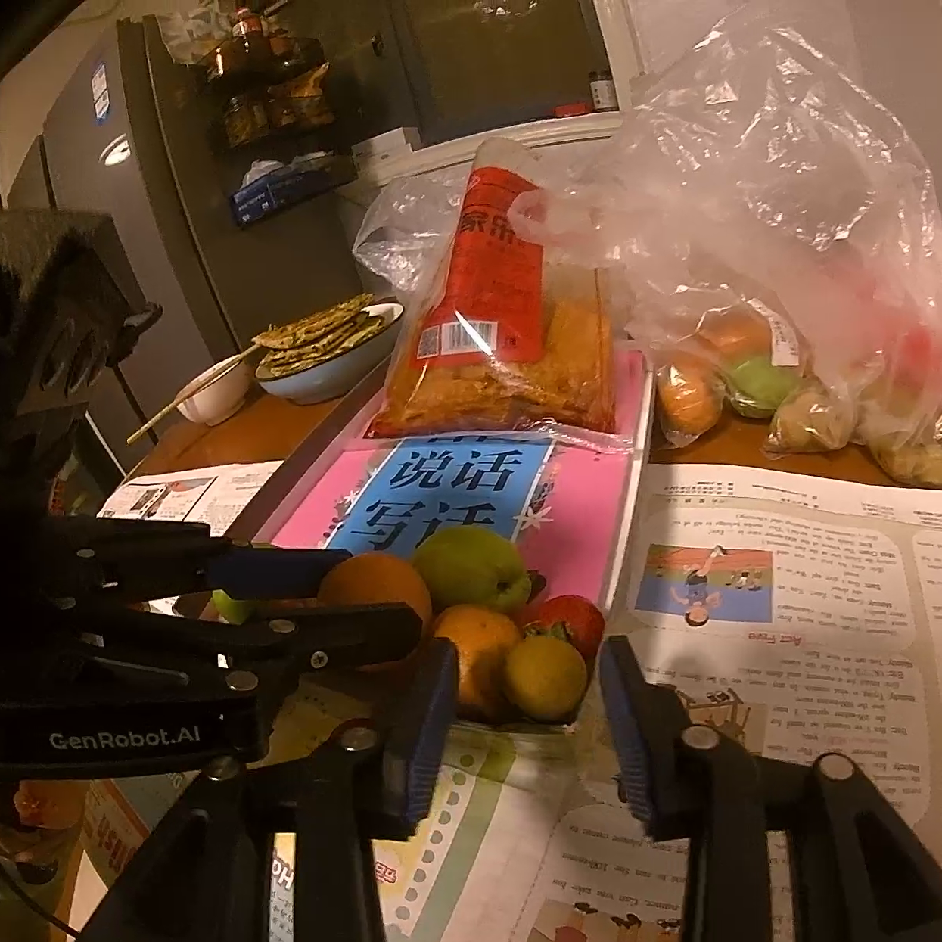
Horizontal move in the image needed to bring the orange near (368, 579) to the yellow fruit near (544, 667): right.
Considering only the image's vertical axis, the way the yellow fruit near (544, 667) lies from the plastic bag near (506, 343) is down.
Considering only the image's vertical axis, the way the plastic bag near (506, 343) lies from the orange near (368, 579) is up.
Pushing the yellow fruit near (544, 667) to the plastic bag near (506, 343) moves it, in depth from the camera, farther
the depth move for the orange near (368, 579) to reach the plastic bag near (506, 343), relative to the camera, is farther
